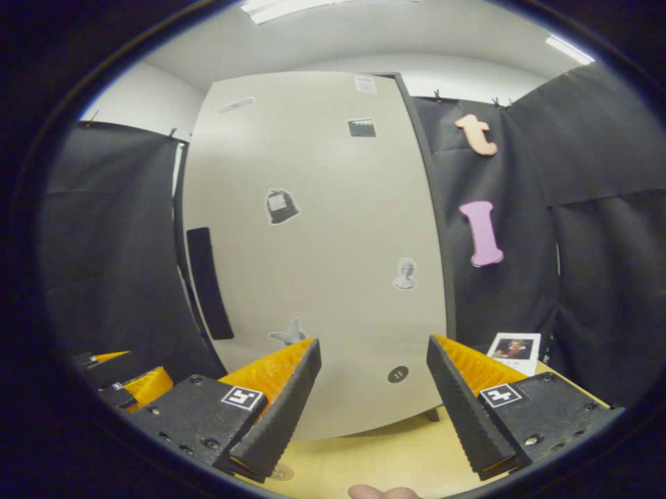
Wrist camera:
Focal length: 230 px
What depth would a depth sensor at the camera report for point (x=399, y=241)? Round it.
28 cm
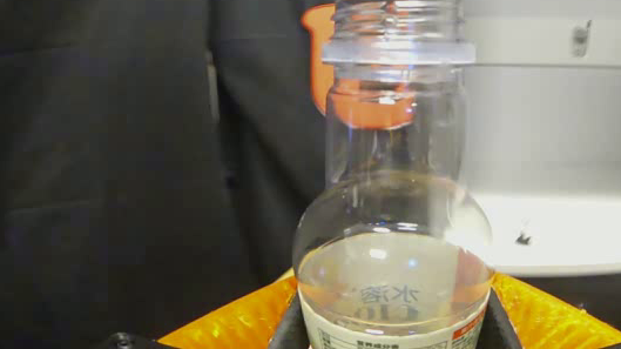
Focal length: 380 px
What depth would a depth sensor at the camera report for point (x=87, y=172)? Round it.
73 cm
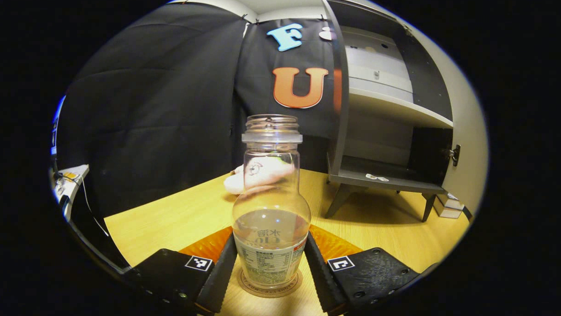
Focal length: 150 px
What depth would a depth sensor at the camera report for point (x=389, y=216)? Round it.
33 cm
